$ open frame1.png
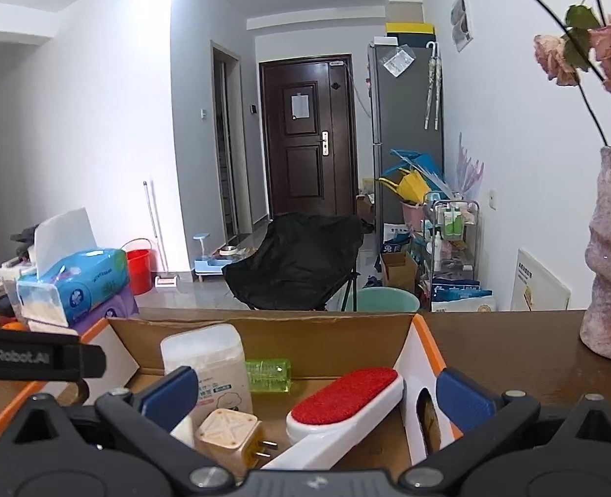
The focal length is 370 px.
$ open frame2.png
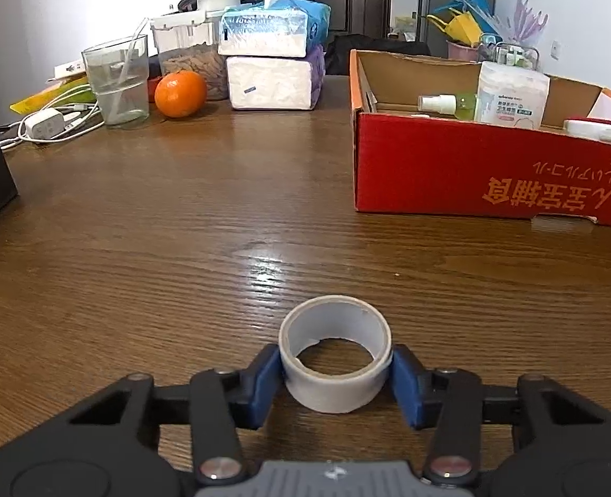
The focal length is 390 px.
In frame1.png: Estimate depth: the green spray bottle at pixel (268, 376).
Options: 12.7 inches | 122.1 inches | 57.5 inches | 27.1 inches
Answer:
12.7 inches
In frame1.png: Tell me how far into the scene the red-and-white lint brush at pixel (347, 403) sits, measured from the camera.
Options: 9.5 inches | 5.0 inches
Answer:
9.5 inches
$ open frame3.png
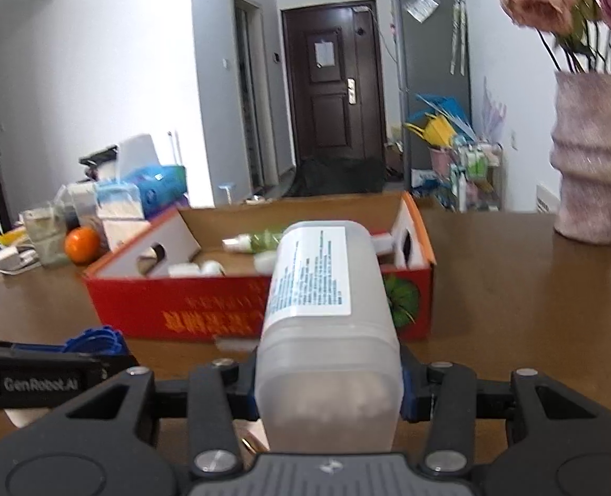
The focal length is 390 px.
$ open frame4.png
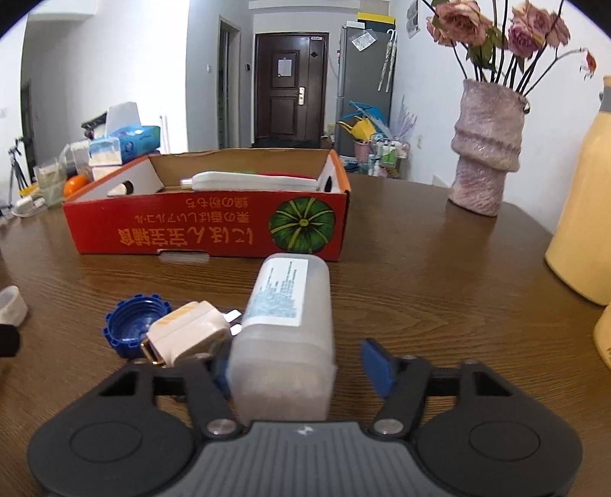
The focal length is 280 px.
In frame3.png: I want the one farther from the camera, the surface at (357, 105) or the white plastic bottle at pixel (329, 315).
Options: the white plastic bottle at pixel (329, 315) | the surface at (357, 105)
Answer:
the surface at (357, 105)
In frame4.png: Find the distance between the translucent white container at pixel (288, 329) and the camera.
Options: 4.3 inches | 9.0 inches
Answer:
4.3 inches
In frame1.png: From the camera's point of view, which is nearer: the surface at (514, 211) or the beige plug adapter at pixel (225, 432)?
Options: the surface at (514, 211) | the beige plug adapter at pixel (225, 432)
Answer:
the beige plug adapter at pixel (225, 432)
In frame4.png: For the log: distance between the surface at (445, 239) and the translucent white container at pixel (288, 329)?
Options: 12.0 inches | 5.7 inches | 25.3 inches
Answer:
12.0 inches
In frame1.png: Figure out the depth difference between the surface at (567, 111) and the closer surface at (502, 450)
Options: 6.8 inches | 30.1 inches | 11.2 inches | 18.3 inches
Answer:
30.1 inches
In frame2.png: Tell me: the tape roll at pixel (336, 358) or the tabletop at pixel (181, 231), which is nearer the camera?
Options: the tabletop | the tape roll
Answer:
the tape roll
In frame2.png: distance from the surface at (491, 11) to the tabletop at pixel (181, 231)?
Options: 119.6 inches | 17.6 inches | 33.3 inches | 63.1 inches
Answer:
119.6 inches
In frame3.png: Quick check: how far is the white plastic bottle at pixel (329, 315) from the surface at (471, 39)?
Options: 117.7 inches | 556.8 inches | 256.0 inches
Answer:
117.7 inches
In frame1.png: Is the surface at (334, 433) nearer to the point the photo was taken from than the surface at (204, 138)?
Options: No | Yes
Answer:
Yes
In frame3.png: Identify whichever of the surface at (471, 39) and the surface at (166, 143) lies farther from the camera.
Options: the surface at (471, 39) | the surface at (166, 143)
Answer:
the surface at (166, 143)
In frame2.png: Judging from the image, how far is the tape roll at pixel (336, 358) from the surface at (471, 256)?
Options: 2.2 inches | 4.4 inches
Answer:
4.4 inches
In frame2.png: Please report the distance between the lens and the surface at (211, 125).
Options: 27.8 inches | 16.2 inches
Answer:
16.2 inches
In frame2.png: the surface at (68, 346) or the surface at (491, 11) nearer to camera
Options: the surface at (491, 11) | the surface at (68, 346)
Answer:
the surface at (68, 346)
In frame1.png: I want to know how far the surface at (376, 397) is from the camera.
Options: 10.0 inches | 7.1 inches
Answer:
10.0 inches
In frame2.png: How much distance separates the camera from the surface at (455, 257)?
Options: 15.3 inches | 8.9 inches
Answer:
8.9 inches
